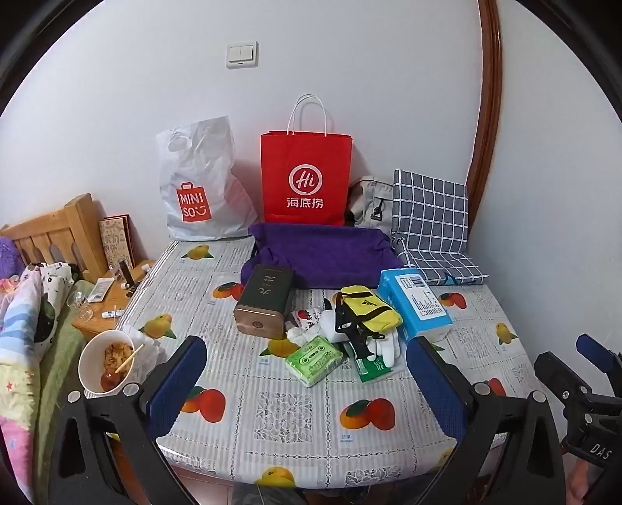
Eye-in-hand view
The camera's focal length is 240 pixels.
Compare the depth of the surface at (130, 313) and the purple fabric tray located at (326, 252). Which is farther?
The purple fabric tray located at (326, 252), by depth.

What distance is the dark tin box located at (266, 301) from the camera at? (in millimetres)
Somewhere near 376 mm.

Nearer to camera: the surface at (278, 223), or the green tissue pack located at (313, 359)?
Should be the green tissue pack located at (313, 359).

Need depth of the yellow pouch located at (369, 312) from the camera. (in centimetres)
Estimated at 34.6 cm.

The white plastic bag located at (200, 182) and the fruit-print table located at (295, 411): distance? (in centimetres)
roughly 49.8 cm

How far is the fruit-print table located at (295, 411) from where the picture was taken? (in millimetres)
Around 294 mm.

